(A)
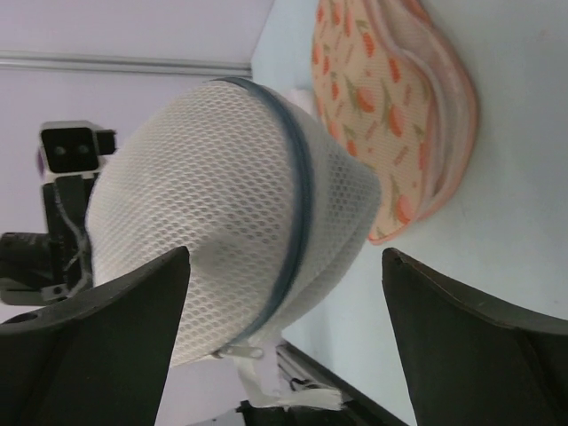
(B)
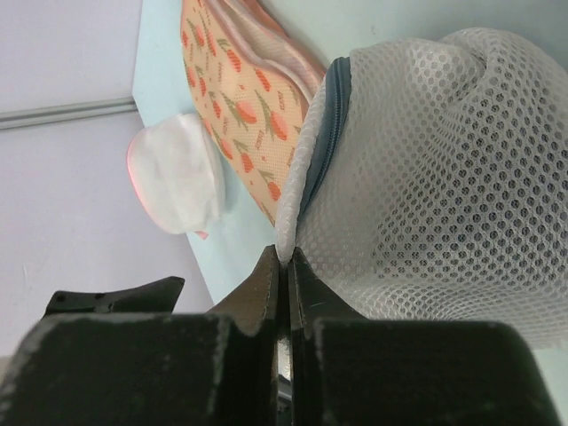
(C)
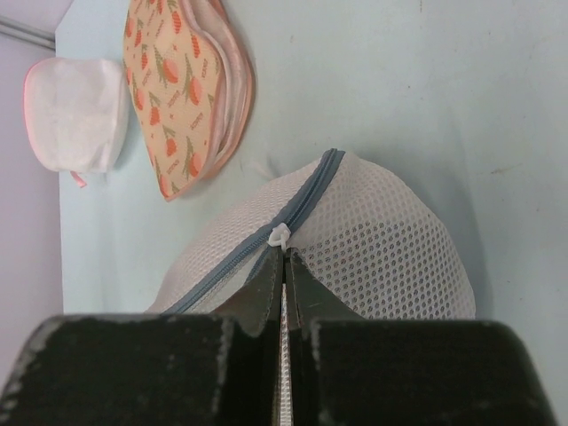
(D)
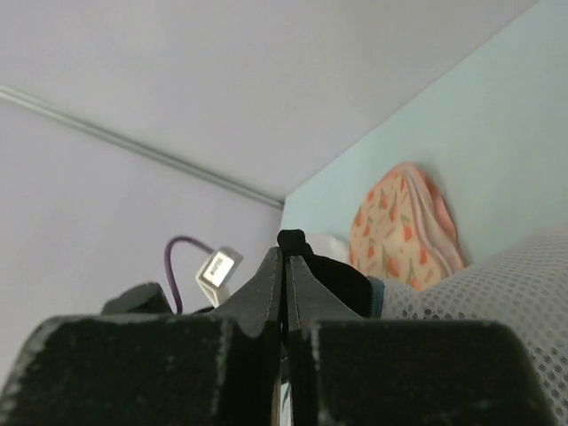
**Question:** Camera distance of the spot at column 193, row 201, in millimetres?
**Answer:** 982 mm.

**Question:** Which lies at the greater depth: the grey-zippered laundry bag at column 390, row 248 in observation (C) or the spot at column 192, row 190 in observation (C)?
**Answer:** The spot at column 192, row 190 in observation (C).

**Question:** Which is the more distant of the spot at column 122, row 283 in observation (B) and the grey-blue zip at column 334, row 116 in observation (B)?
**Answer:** The spot at column 122, row 283 in observation (B).

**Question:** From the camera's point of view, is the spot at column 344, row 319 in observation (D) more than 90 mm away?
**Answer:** No.

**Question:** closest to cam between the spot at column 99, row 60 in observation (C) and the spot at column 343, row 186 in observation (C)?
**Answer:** The spot at column 343, row 186 in observation (C).

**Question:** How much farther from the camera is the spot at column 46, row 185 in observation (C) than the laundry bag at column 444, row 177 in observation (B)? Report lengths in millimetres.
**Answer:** 640 mm.

